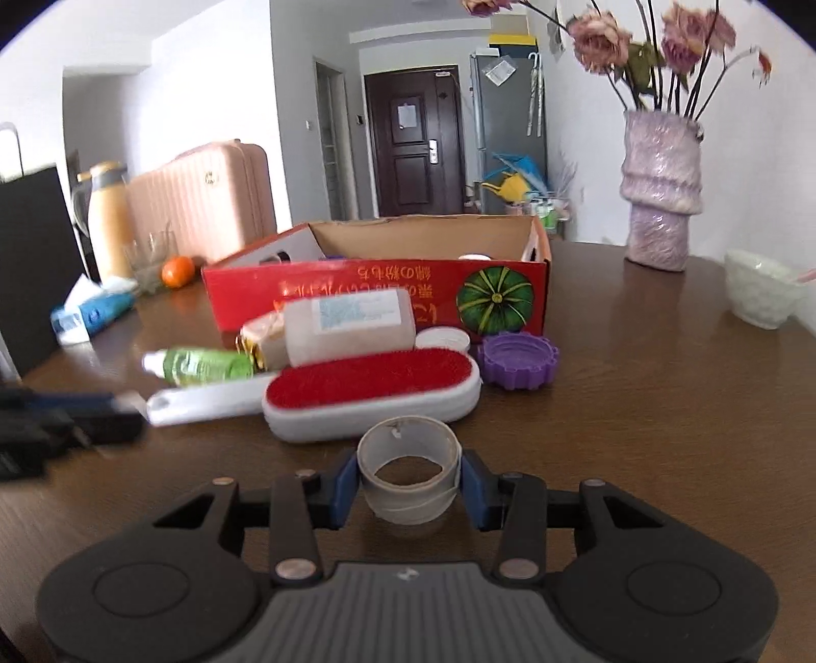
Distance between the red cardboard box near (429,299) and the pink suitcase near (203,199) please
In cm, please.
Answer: 52.3 centimetres.
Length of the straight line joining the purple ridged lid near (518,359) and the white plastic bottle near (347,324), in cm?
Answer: 11.1 centimetres.
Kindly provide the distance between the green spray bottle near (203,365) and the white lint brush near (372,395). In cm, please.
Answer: 14.1 centimetres.
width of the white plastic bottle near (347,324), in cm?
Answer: 4.0 centimetres.
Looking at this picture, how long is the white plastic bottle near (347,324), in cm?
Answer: 8.4 centimetres.
